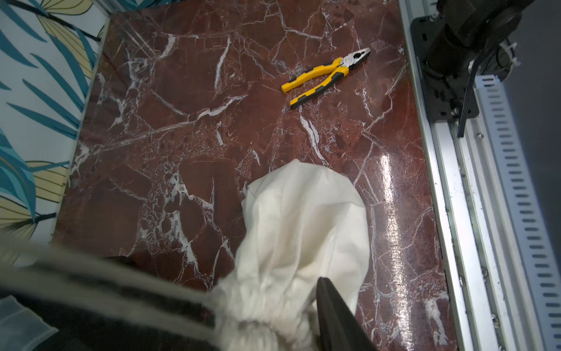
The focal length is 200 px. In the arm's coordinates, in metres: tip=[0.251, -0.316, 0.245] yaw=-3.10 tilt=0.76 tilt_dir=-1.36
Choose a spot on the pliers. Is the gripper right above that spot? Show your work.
Pliers: pixel (339, 67)
Spot straight below the gripper: (302, 250)
Offset right in the picture ~ 0.080 m
Offset up in the picture ~ 0.302 m
Picture right, in the arm's axes = (cos(yaw), sin(yaw)) = (cos(-3.10), sin(-3.10)) = (-0.999, -0.042)
Picture up, in the arm's axes = (-sin(yaw), cos(yaw)) = (0.042, -0.999)
Move = offset right * picture right + offset up * picture up = 0.080 * (-0.999, -0.042) + 0.302 * (0.042, -0.999) = (-0.067, -0.305) m
New position = tip + move = (0.251, -0.316) + (-0.067, -0.305) = (0.184, -0.621) m
Length of the move = sqrt((-0.067)**2 + (-0.305)**2) = 0.312 m
Lined up (within 0.02 m)? 0.312 >= 0.02, so no
